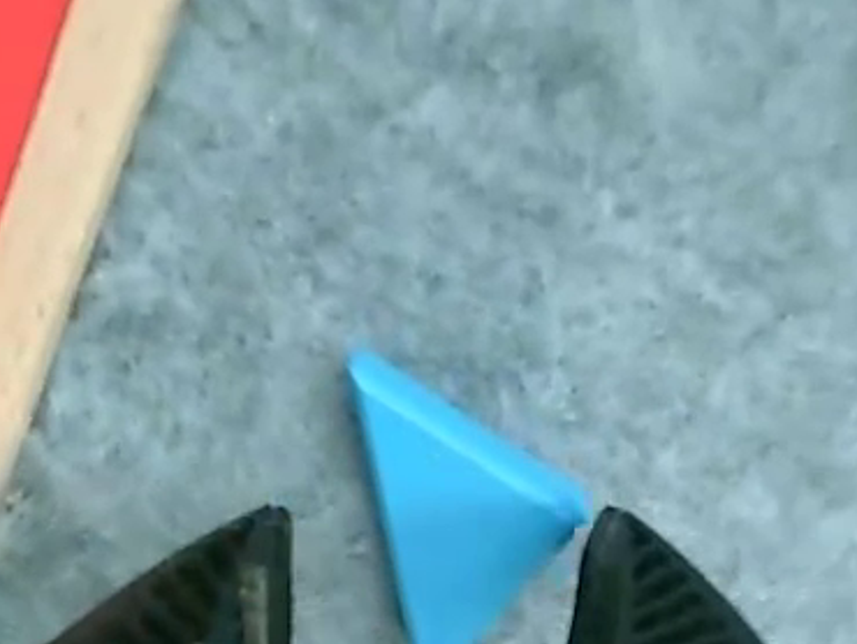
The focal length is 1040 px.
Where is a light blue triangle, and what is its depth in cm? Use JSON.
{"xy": [455, 508], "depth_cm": 12.7}
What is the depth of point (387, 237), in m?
0.124
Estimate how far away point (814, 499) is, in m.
0.136
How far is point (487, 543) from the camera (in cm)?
12.8
